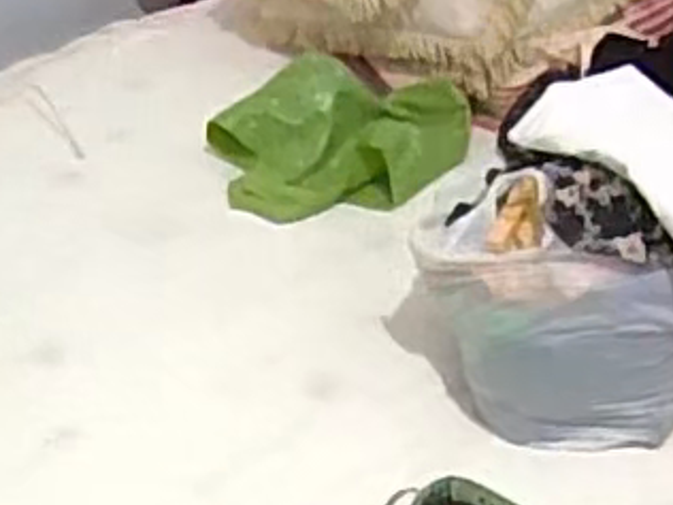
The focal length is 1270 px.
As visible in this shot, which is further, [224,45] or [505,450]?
[224,45]

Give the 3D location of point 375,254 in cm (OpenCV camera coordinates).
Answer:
(4.7, 0.2, 151.5)

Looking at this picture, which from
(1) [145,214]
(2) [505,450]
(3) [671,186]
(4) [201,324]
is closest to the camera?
(3) [671,186]

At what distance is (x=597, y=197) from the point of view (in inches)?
46.63

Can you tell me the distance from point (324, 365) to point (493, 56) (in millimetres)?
594

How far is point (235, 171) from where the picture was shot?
170.6cm

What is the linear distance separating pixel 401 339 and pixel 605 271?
354mm

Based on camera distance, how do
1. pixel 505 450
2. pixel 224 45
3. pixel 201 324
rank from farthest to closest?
pixel 224 45 > pixel 201 324 > pixel 505 450

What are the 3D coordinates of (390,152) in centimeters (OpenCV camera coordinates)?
(7.0, -12.9, 163.0)

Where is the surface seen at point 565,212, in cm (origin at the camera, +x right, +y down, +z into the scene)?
(21.6, -3.8, 119.0)

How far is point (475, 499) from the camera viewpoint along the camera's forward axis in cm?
102.9

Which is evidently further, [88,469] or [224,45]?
[224,45]

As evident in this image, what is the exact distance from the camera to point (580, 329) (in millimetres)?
1184

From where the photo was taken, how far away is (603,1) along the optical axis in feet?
5.97

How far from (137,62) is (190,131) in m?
0.32

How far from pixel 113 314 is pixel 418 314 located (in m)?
0.35

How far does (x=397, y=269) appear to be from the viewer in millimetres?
1500

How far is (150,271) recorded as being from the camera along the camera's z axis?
4.962ft

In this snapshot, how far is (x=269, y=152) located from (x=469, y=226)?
0.49 meters

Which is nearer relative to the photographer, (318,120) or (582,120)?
(582,120)

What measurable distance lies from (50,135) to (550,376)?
0.89m

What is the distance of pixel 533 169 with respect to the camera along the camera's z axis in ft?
4.06

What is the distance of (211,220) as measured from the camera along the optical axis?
5.224ft
